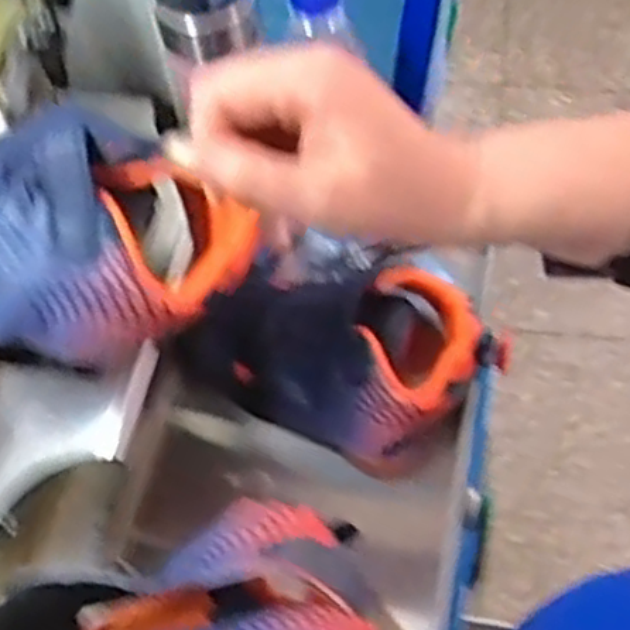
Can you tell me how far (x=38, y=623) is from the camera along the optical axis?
0.51 m

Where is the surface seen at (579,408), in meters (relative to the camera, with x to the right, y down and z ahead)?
(0.443, 0.157, 1.547)

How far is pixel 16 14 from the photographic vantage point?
57.4cm

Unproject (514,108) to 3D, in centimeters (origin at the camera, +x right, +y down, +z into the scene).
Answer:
(42.9, -44.0, 203.0)

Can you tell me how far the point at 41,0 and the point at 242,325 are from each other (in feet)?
0.80

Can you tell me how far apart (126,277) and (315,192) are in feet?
0.46

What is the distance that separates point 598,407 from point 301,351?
1.02 metres

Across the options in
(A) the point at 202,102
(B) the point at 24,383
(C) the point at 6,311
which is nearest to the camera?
(A) the point at 202,102

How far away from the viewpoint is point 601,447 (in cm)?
150.8

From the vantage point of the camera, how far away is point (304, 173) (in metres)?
0.37

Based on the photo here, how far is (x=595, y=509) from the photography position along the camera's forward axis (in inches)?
56.73

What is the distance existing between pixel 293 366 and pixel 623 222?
311 mm

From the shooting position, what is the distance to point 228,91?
0.37 metres

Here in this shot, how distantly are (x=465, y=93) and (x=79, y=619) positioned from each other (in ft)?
5.44

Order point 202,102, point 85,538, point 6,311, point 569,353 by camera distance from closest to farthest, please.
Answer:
point 202,102 → point 6,311 → point 85,538 → point 569,353

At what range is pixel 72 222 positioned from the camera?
18.55 inches

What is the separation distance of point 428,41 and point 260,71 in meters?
0.31

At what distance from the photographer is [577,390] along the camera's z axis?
1.56 m

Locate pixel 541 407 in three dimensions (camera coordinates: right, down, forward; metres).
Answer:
(0.381, 0.156, 1.557)

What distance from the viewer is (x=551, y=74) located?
205.3 centimetres

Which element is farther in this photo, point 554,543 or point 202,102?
point 554,543

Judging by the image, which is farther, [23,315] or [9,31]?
[9,31]

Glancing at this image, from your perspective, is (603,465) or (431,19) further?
(603,465)
